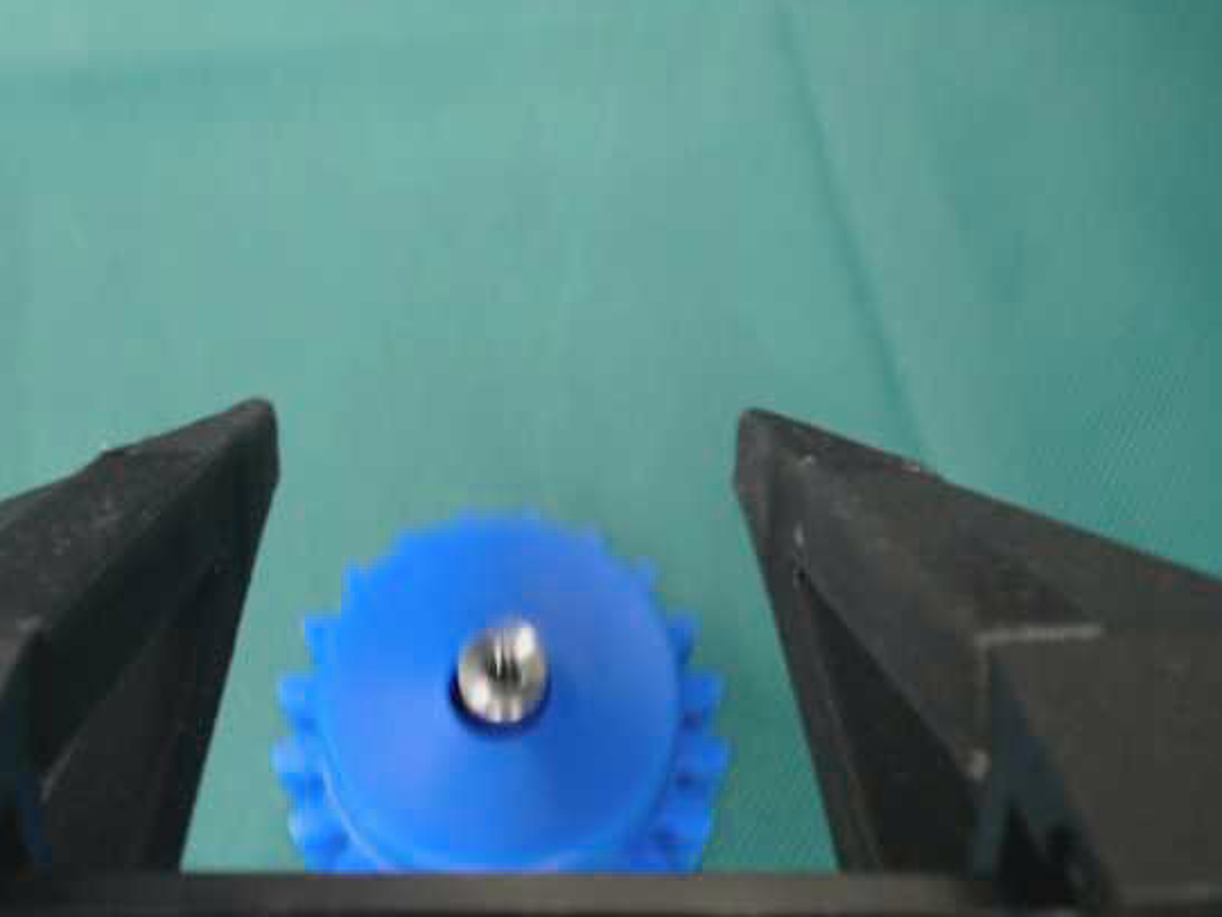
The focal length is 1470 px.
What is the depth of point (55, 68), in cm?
30.5
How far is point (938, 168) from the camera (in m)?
0.291
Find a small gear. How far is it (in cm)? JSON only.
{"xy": [502, 735], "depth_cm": 19.3}
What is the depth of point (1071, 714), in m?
0.087
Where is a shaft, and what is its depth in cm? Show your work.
Pixel: (502, 671)
Endpoints: (502, 624), (502, 723)
Apparent size = 723 − 624 = 99 px
Physical size ≈ 1.3 cm
Depth = focal length × physical size / apparent size = 1470 × 1.3 / 99 = 19.3 cm
